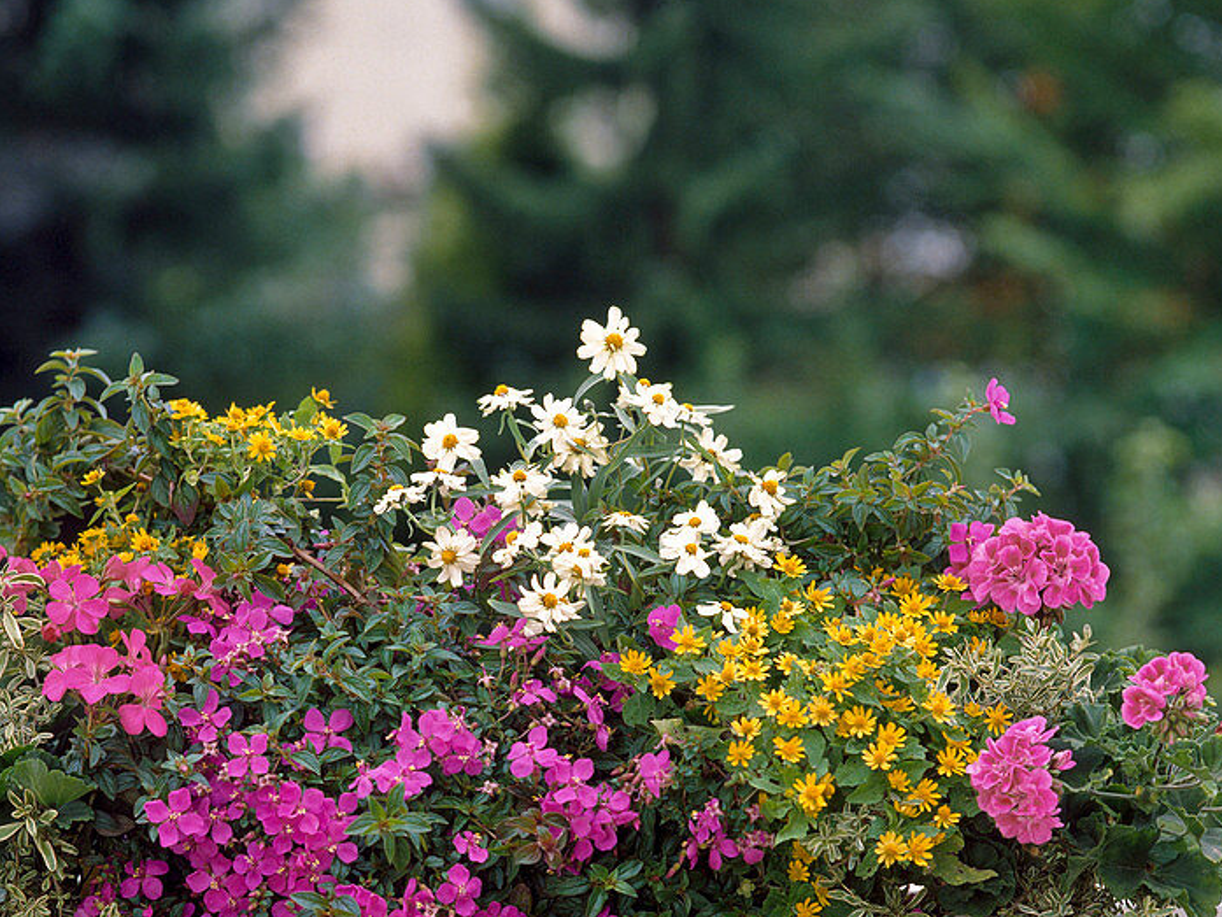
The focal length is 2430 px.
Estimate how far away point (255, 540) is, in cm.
159.3
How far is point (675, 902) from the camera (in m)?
1.556
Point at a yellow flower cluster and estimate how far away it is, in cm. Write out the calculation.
Pixel: (838, 723)
Edges: (714, 614), (949, 831)
Size in pixels = sqrt((949 - 714)^2 + (831 - 614)^2) = 320 px
Actual size ≈ 19.7 cm
Depth = focal length * actual size / size in pixels = 2430 * 19.7 / 320 = 149.6 cm
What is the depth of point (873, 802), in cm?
147.5
